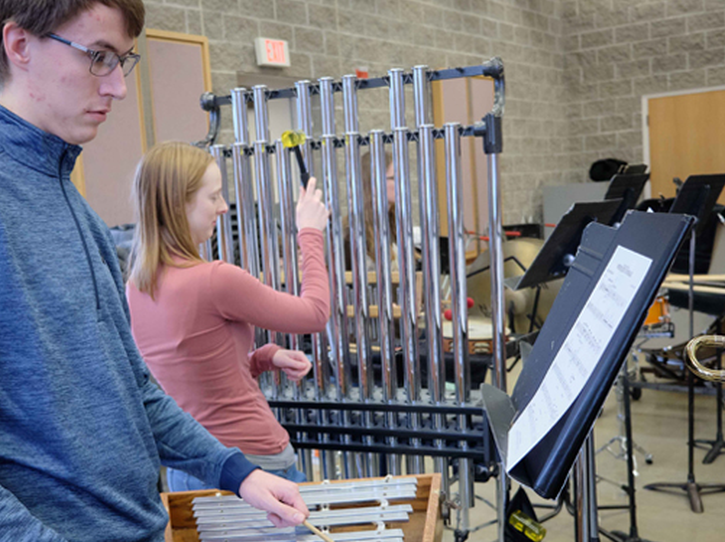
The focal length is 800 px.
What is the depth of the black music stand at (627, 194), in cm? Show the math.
Endpoints: (636, 174), (611, 223)
Actual span: about 20.4 cm
Span in the image = sqrt((636 - 611)^2 + (223 - 174)^2) = 55 px
Depth = focal length * actual span / span in the image = 800 * 20.4 / 55 = 296.7 cm
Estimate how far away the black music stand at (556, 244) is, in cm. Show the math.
Endpoints: (506, 286), (621, 199)
Actual span: about 43.5 cm
Span in the image = sqrt((621 - 506)^2 + (286 - 199)^2) = 144 px
Depth = focal length * actual span / span in the image = 800 * 43.5 / 144 = 241.7 cm
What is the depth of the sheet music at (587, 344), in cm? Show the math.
Endpoints: (638, 252), (509, 470)
Actual span: about 31.3 cm
Span in the image = sqrt((638 - 509)^2 + (470 - 252)^2) = 253 px
Depth = focal length * actual span / span in the image = 800 * 31.3 / 253 = 99.0 cm
